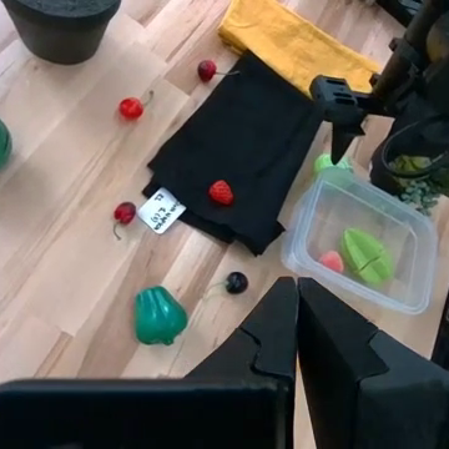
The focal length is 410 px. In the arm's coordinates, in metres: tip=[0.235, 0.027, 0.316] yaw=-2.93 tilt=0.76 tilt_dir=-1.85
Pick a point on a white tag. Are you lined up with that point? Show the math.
White tag: pixel (161, 210)
Spot straight below the gripper: (145, 337)
Error right in the image ≈ 0.009 m
Error up in the image ≈ 0.135 m
Image right, in the arm's axes = (cos(yaw), sin(yaw)) = (cos(-2.93), sin(-2.93)) = (-0.978, -0.210)
Image up, in the arm's axes = (-sin(yaw), cos(yaw)) = (0.210, -0.978)
Move = error right × image right + error up × image up = 0.009 × (-0.978, -0.210) + 0.135 × (0.210, -0.978) = (0.020, -0.134) m
New position = tip + move = (0.235, 0.027) + (0.020, -0.134) = (0.255, -0.107) m
Length of the move = √(0.020² + (-0.134)²) = 0.135 m
Lined up (within 0.02 m)? 0.135 ≥ 0.02, so no
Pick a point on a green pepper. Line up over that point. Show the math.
Green pepper: pixel (161, 318)
Spot straight below the gripper: (145, 337)
Error right in the image ≈ 0.012 m
Error up in the image ≈ 0.017 m
Image right, in the arm's axes = (cos(yaw), sin(yaw)) = (cos(-2.93), sin(-2.93)) = (-0.978, -0.210)
Image up, in the arm's axes = (-sin(yaw), cos(yaw)) = (0.210, -0.978)
Move = error right × image right + error up × image up = 0.012 × (-0.978, -0.210) + 0.017 × (0.210, -0.978) = (-0.008, -0.019) m
New position = tip + move = (0.235, 0.027) + (-0.008, -0.019) = (0.227, 0.008) m
Length of the move = √((-0.008)² + (-0.019)²) = 0.021 m
Lined up before moving (within 0.02 m)? 0.021 ≥ 0.02, so no
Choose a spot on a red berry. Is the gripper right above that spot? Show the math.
Red berry: pixel (131, 106)
Spot straight below the gripper: (145, 337)
Error right in the image ≈ -0.035 m
Error up in the image ≈ 0.243 m
Image right, in the arm's axes = (cos(yaw), sin(yaw)) = (cos(-2.93), sin(-2.93)) = (-0.978, -0.210)
Image up, in the arm's axes = (-sin(yaw), cos(yaw)) = (0.210, -0.978)
Move = error right × image right + error up × image up = -0.035 × (-0.978, -0.210) + 0.243 × (0.210, -0.978) = (0.085, -0.230) m
New position = tip + move = (0.235, 0.027) + (0.085, -0.230) = (0.320, -0.203) m
Length of the move = √(0.085² + (-0.230)²) = 0.245 m
Lined up (within 0.02 m)? 0.245 ≥ 0.02, so no
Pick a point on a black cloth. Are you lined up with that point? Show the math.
Black cloth: pixel (242, 142)
Spot straight below the gripper: (145, 337)
Error right in the image ≈ 0.098 m
Error up in the image ≈ 0.235 m
Image right, in the arm's axes = (cos(yaw), sin(yaw)) = (cos(-2.93), sin(-2.93)) = (-0.978, -0.210)
Image up, in the arm's axes = (-sin(yaw), cos(yaw)) = (0.210, -0.978)
Move = error right × image right + error up × image up = 0.098 × (-0.978, -0.210) + 0.235 × (0.210, -0.978) = (-0.046, -0.250) m
New position = tip + move = (0.235, 0.027) + (-0.046, -0.250) = (0.189, -0.223) m
Length of the move = √((-0.046)² + (-0.250)²) = 0.254 m
Lined up (within 0.02 m)? 0.254 ≥ 0.02, so no
